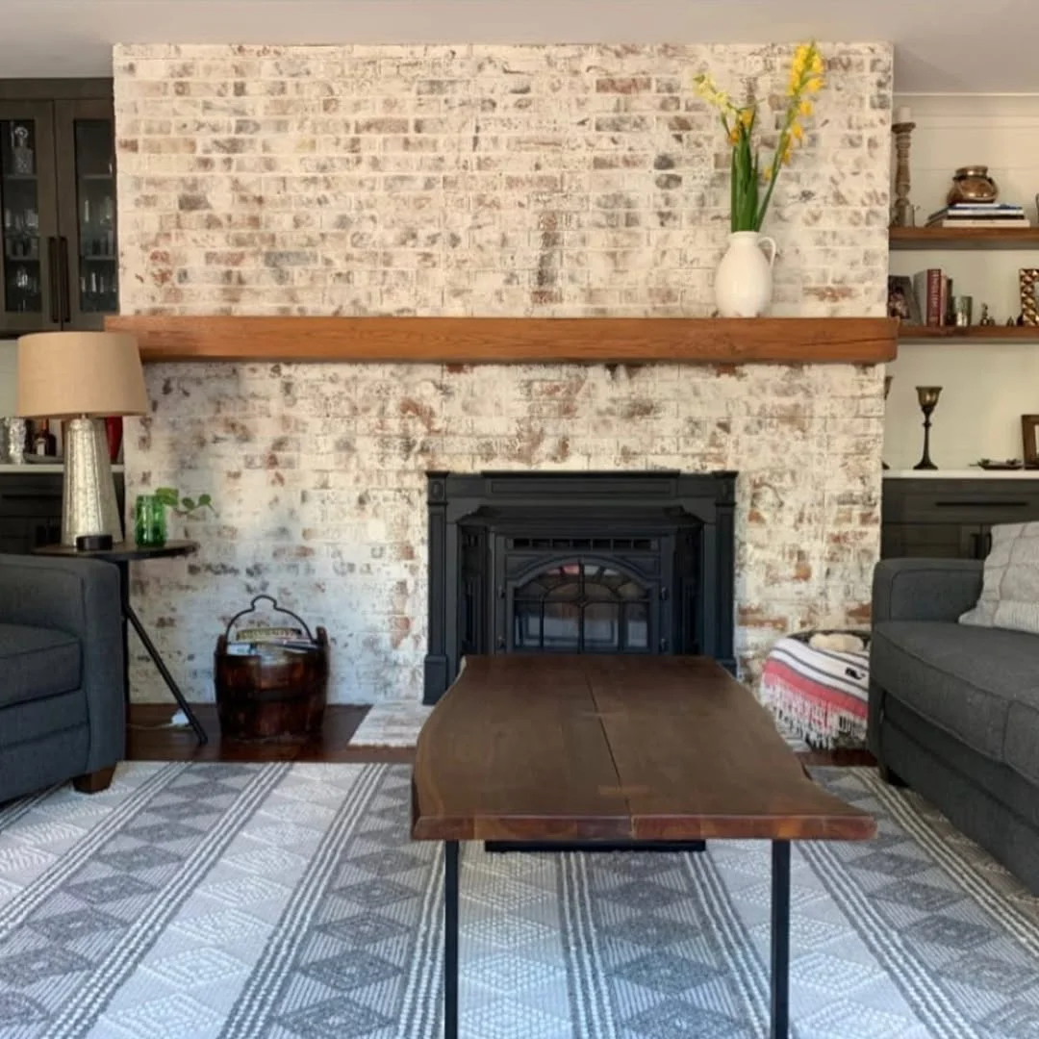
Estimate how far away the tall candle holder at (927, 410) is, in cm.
439.1
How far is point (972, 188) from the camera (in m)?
4.277
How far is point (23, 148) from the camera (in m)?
4.141
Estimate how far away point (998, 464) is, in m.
4.312
